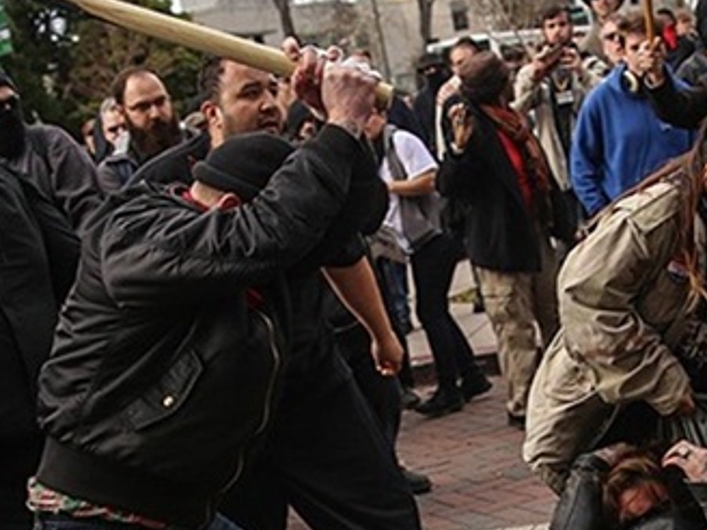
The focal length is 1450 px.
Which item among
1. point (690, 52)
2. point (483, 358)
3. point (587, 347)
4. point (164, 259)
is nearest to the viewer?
point (164, 259)

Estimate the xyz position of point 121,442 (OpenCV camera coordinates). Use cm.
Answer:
(-48, 37, 303)

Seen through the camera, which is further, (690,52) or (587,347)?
(690,52)

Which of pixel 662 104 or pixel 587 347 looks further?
pixel 662 104

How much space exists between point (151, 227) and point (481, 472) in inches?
182

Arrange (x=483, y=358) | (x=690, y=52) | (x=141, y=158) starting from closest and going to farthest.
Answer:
(x=141, y=158), (x=690, y=52), (x=483, y=358)

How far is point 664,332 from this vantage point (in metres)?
3.80

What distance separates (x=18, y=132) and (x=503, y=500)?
2882 millimetres

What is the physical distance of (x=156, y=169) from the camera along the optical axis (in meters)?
3.99

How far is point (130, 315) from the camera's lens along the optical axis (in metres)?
3.04

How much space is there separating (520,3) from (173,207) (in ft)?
190

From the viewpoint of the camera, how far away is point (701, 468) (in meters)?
3.52

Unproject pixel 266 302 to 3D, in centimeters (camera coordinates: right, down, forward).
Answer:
(-19, 9, 325)

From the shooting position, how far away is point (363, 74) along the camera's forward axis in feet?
10.5

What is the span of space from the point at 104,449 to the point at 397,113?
6.66 metres

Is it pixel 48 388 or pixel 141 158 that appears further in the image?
pixel 141 158

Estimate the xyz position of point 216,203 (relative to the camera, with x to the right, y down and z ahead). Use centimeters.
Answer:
(-30, -13, 322)

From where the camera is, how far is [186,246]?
295cm

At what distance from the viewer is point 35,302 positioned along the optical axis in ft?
12.9

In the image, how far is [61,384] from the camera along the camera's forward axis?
3.15 metres

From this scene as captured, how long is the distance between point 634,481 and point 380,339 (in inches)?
57.7

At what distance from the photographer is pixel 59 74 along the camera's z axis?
42.3 m

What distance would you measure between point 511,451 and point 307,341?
3.32 metres
